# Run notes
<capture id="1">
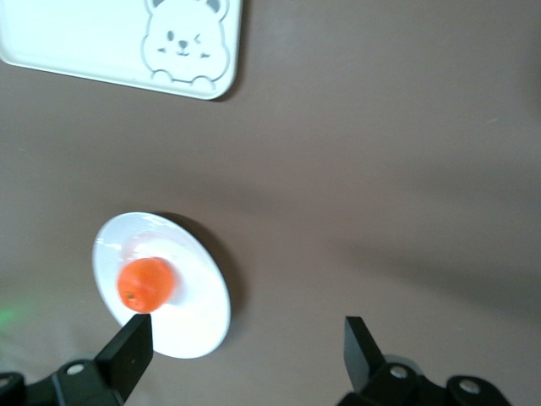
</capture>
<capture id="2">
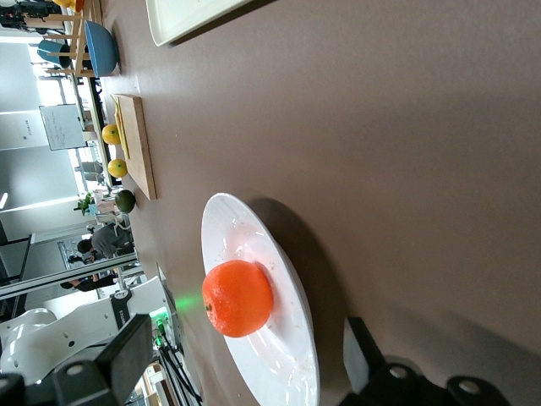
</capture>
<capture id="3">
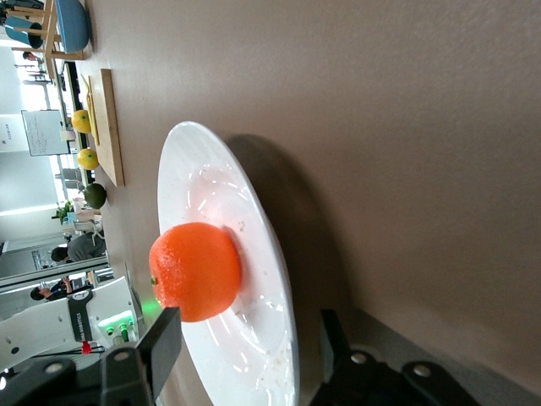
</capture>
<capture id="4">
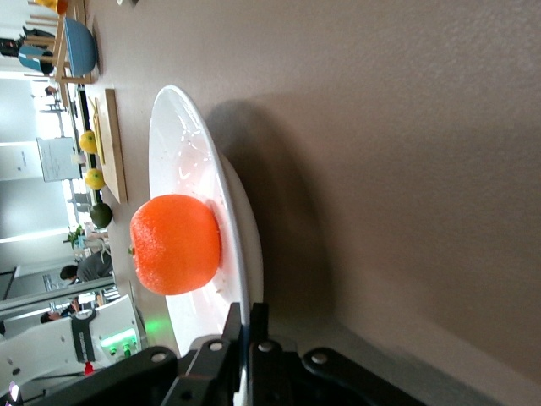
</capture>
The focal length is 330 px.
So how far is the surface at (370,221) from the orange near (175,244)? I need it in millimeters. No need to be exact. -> 130 mm
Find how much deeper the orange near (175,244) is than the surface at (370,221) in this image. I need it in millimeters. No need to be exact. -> 81 mm
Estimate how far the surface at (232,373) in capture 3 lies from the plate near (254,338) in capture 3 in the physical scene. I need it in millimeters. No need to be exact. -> 40 mm
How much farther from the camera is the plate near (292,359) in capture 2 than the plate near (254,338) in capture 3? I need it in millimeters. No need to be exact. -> 64 mm
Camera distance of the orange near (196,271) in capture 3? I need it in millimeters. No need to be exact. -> 220 mm
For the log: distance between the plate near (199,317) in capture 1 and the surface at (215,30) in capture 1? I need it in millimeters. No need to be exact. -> 370 mm
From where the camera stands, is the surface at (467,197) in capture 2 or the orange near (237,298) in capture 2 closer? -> the surface at (467,197) in capture 2
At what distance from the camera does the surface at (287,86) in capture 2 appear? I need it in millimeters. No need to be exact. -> 238 mm
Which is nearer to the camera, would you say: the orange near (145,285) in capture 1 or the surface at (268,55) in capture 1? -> the surface at (268,55) in capture 1
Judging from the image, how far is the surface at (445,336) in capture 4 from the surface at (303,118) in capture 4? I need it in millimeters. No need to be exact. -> 104 mm
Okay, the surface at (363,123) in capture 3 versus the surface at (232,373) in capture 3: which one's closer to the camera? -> the surface at (363,123) in capture 3
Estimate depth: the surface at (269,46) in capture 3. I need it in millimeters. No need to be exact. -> 182 mm
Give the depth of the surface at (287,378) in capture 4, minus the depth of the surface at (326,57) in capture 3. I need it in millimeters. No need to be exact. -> -51 mm
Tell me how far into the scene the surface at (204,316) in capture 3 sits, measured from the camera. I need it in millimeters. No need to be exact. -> 233 mm
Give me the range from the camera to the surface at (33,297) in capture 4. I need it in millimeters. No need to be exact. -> 1296 mm
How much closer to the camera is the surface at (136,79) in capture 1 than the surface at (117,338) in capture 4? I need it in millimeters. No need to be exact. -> 388 mm
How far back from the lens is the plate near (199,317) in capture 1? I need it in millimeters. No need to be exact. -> 466 mm
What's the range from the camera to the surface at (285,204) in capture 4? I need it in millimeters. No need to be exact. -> 175 mm
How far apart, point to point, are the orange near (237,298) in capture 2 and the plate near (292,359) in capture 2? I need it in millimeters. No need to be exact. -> 82 mm
